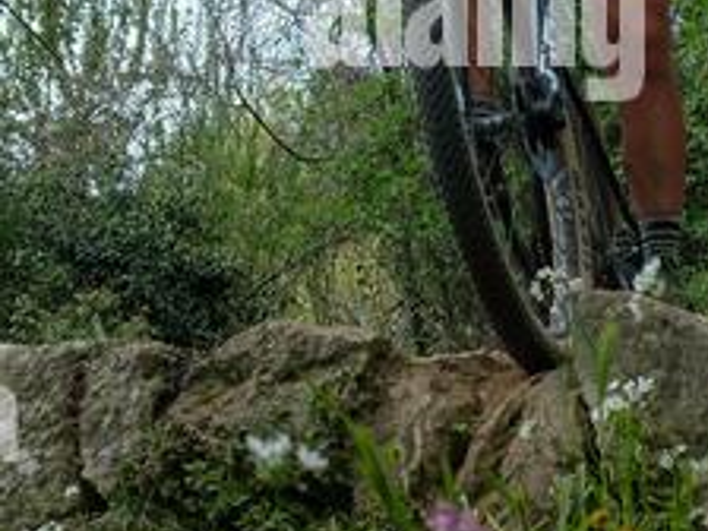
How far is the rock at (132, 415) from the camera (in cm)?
469.5
